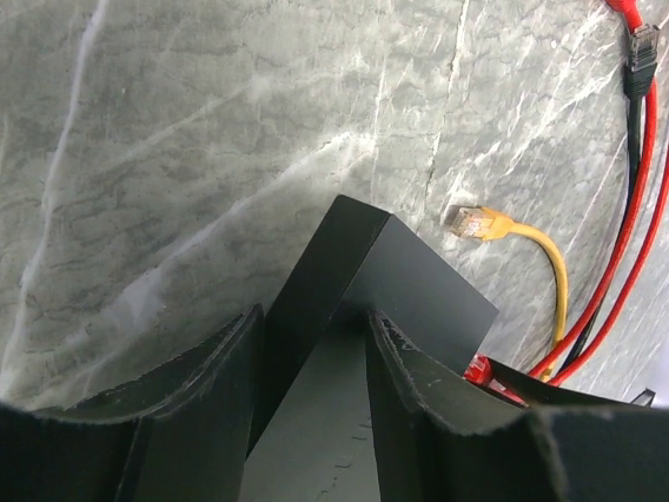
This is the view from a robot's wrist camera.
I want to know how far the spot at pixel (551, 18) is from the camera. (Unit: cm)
20.4 centimetres

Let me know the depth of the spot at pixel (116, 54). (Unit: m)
0.103 metres

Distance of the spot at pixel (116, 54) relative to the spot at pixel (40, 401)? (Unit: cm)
8.8 centimetres

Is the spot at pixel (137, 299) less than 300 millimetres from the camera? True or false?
true

